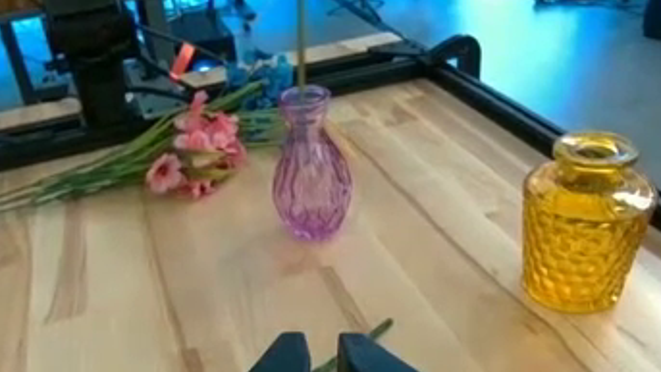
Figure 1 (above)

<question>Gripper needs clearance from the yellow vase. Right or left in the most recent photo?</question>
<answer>left</answer>
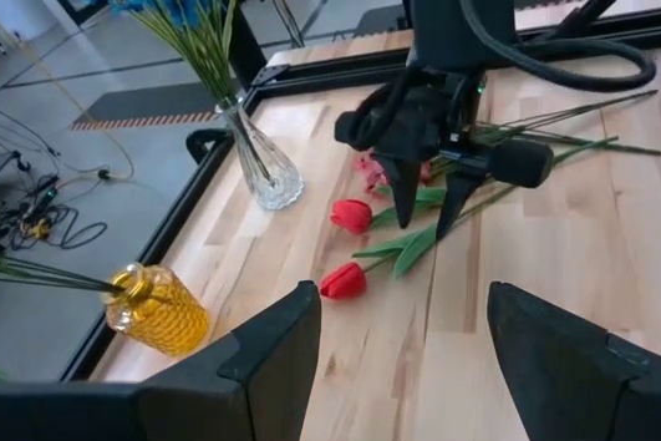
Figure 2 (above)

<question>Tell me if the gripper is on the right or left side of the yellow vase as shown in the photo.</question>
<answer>right</answer>
